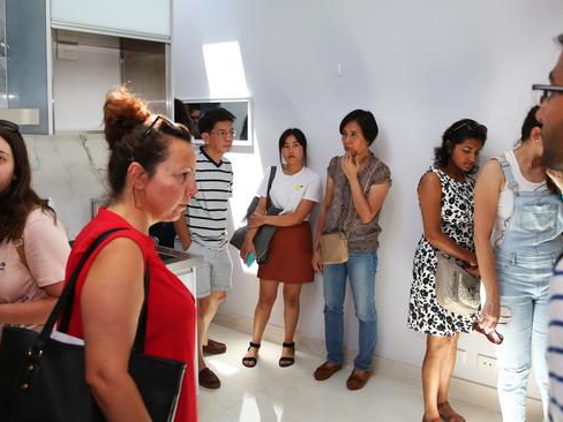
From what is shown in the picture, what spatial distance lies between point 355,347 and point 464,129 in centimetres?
165

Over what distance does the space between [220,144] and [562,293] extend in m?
2.89

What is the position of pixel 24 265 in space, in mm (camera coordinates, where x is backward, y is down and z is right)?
(-1718, 157, -735)

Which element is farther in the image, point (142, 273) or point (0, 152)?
point (0, 152)

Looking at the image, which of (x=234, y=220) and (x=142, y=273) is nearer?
(x=142, y=273)

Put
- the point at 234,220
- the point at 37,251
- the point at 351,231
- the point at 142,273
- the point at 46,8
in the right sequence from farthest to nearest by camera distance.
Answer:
the point at 234,220, the point at 351,231, the point at 46,8, the point at 37,251, the point at 142,273

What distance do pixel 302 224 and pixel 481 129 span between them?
4.23 ft

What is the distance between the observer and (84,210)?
10.2ft

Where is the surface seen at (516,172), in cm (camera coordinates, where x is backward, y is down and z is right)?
(-229, -15, 93)

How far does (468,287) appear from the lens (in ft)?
8.84

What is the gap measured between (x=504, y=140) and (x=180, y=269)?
1.78 m

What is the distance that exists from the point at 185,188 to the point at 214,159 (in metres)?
2.15

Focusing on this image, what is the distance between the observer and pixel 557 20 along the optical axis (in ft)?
9.26

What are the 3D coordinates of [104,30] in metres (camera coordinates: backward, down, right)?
(-2.76, -0.84, -0.82)

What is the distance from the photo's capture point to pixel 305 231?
3702 millimetres

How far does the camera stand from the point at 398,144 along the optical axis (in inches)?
135

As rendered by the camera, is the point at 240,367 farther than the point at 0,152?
Yes

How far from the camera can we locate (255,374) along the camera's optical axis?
12.0ft

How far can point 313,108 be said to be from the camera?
3.79 meters

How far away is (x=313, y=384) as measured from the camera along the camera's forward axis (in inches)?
139

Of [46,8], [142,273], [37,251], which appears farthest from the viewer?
[46,8]

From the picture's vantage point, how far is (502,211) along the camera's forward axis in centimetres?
235

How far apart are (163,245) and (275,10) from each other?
1.72m
